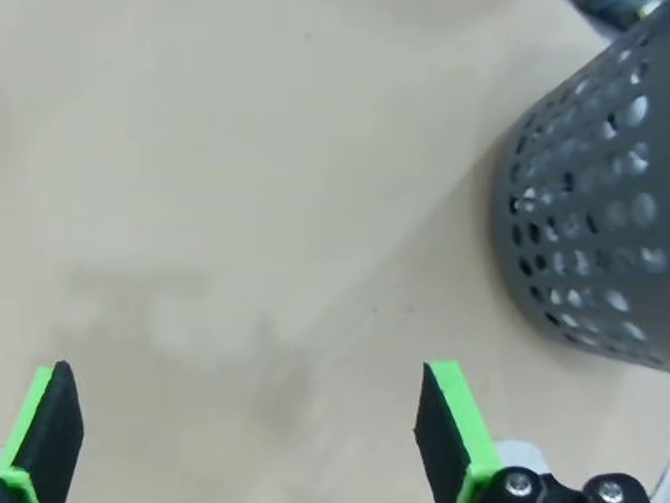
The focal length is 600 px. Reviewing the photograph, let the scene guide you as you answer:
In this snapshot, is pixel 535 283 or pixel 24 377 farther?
pixel 535 283

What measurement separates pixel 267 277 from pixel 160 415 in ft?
0.342

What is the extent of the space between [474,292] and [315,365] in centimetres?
12.0

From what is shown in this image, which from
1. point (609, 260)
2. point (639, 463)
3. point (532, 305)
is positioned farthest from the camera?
point (639, 463)

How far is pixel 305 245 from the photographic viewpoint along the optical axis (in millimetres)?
370

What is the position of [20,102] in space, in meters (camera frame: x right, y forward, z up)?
(-0.187, 0.320, 0.088)

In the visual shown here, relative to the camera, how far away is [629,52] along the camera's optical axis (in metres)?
0.275

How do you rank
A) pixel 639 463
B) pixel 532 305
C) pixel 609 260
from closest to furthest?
pixel 609 260
pixel 532 305
pixel 639 463

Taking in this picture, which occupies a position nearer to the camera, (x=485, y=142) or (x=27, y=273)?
(x=27, y=273)

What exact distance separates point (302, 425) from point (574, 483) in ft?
0.748

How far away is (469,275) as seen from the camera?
40.5 centimetres

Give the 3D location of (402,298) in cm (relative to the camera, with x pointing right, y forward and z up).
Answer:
(4.4, 38.8, -3.1)

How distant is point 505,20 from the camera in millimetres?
435

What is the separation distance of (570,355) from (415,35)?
0.853 ft

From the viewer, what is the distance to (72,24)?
333 mm

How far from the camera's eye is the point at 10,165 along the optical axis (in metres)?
0.316

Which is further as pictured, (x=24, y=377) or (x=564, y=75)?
(x=564, y=75)

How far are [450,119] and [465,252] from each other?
0.092m

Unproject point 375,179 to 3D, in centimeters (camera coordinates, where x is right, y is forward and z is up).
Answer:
(2.7, 38.8, 4.6)

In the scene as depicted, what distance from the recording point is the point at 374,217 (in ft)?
1.266

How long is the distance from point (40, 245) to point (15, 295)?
0.033m

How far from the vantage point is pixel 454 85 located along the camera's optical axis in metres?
0.414

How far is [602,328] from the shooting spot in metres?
0.324
